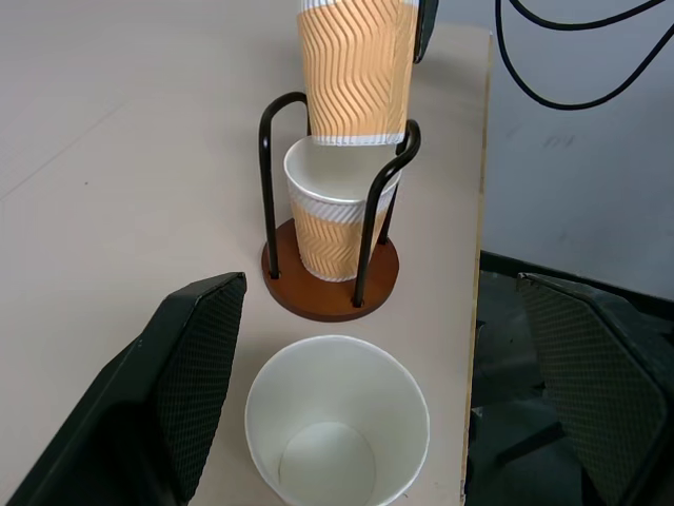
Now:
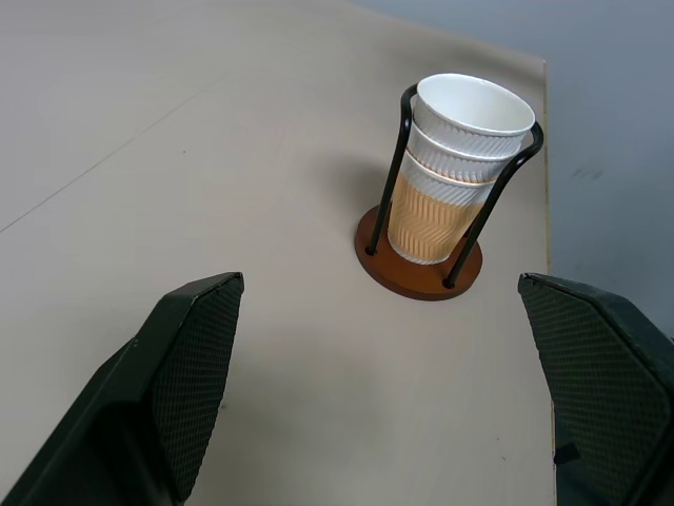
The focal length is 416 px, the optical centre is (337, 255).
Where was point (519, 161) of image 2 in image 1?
[389, 172]
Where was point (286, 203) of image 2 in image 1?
[194, 229]
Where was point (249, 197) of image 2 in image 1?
[154, 227]
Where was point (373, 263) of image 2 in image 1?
[278, 287]
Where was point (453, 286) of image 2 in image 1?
[362, 303]
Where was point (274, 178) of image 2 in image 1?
[183, 202]
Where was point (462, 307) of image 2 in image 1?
[378, 323]
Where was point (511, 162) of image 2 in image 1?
[384, 177]
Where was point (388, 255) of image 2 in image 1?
[296, 276]
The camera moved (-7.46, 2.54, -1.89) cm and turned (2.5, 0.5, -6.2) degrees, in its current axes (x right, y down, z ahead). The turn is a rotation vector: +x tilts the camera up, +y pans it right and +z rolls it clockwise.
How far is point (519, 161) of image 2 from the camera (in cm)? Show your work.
In image 1: (389, 172)
Lens distortion: small
Without the rotation = (389, 172) rotated by (-2.5, -0.5, 6.2) degrees = (393, 197)
Disparity in x = 393 − 519 = -126 px
Pixels from centre = 393 − 337 = 56 px
Depth = (focal length × move right − pixels from centre × move ahead) / disparity = (416 × (-7.46) − 56 × (-1.89)) / (-126) = (-3103.36 − (-105.84)) / (-126) = -2997.52 / (-126) = 23.8 cm
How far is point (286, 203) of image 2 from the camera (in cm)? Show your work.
In image 1: (194, 229)
Lens distortion: small
Without the rotation = (194, 229) rotated by (-2.5, -0.5, 6.2) degrees = (193, 232)
Disparity in x = 193 − 286 = -93 px
Pixels from centre = 193 − 337 = -144 px
Depth = (focal length × move right − pixels from centre × move ahead) / disparity = (416 × (-7.46) − (-144) × (-1.89)) / (-93) = (-3103.36 − 272.16) / (-93) = -3375.52 / (-93) = 36.3 cm
